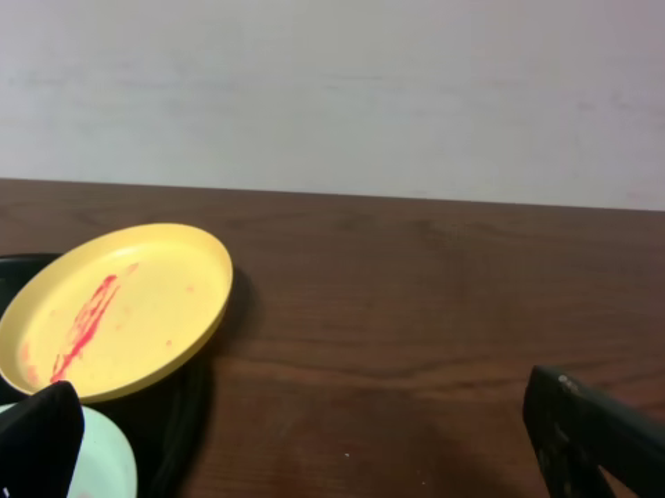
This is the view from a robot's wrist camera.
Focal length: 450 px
Find the distance between the point at (219,414) and the camera. Answer in a sentence.
The point at (219,414) sits 0.291 m from the camera.
What's the depth of the point at (150,295) in this frame? Answer in a sentence.
The image puts the point at (150,295) at a depth of 0.350 m.
i need the depth for the point at (261,255)
Answer in a sentence.
The point at (261,255) has a depth from the camera of 0.469 m.
What's the depth to the point at (376,168)? Answer in a sentence.
The distance between the lens and the point at (376,168) is 0.593 m.
How far apart are the point at (150,295) and the point at (219,414) in real space, point to point? Answer in a sentence.
Measured in 3D, the distance from the point at (150,295) to the point at (219,414) is 0.118 m.
Depth to the point at (539,216), please. Answer in a sentence.
The camera's distance to the point at (539,216) comes out to 0.590 m.
What's the spatial distance between the point at (539,216) and the point at (261,255)? Answer in a sentence.
The estimated distance from the point at (261,255) to the point at (539,216) is 0.358 m.
Estimate the distance from the camera to the point at (427,43). Answer in a sentence.
The point at (427,43) has a depth from the camera of 0.517 m.
